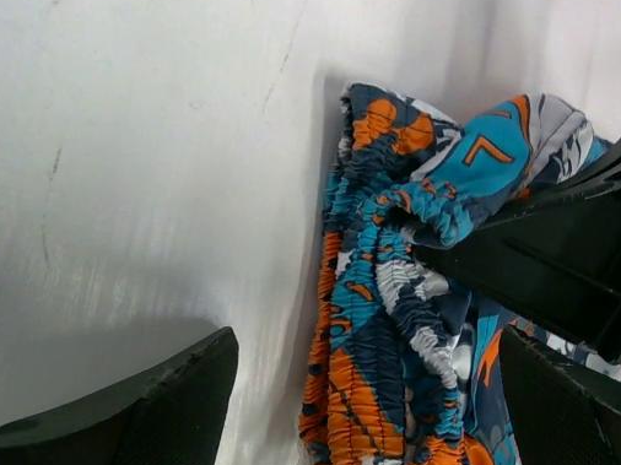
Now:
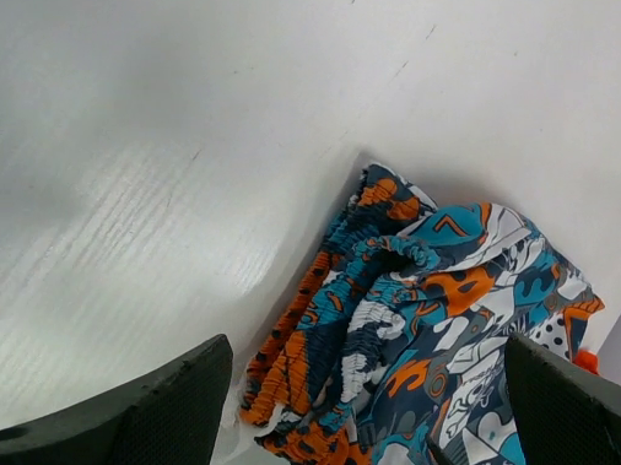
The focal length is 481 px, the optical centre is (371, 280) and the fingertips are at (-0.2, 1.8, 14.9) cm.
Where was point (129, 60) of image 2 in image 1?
out of view
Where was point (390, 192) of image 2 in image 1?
[389, 117]
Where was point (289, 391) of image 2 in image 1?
[367, 435]
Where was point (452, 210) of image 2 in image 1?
[482, 124]
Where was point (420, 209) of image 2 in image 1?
[435, 129]
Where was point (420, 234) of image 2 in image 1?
[446, 174]
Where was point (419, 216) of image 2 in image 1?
[436, 140]
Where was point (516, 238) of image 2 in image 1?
[565, 133]
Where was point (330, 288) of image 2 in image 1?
[348, 277]
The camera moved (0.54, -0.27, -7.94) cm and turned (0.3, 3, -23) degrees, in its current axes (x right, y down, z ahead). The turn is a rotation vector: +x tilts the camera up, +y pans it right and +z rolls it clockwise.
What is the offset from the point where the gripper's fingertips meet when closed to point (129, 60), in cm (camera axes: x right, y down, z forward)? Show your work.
Same point in image 1: out of view, so can't triangulate
Depth ~ 15.8 cm
Right of the camera = (x - centre x) * depth / focal length = (129 - 371) * 15.8 / 481 = -7.9 cm
Down from the camera = (y - centre y) * depth / focal length = (60 - 280) * 15.8 / 481 = -7.2 cm
Offset = (right, down, depth) - fingertips = (-7.9, -7.2, 15.8) - (-0.2, 1.8, 14.9) = (-7.7, -9.0, 0.9) cm
Between the fingers? no
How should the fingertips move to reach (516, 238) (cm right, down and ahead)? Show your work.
Same point in image 1: (565, 133)
Lens distortion: small
Without the rotation = (565, 133) rotated by (-0.3, -3, 23) degrees = (577, 219)
Parallax in x = 577 - 516 = 61 px
Pixels from centre = 577 - 371 = 206 px
Depth = (focal length * move right - pixels from centre * move ahead) / parallax = (481 * 0.54 - 206 * (-7.94)) / 61 = (259.74 - (-1635.64)) / 61 = 1895.38 / 61 = 31.1 cm
Right of the camera = (x - centre x) * depth / focal length = (516 - 371) * 31.1 / 481 = 9.4 cm
Down from the camera = (y - centre y) * depth / focal length = (238 - 280) * 31.1 / 481 = -2.7 cm
Offset = (right, down, depth) - fingertips = (9.4, -2.7, 31.1) - (-0.2, 1.8, 14.9) = (9.6, -4.5, 16.2) cm
Between the fingers? no
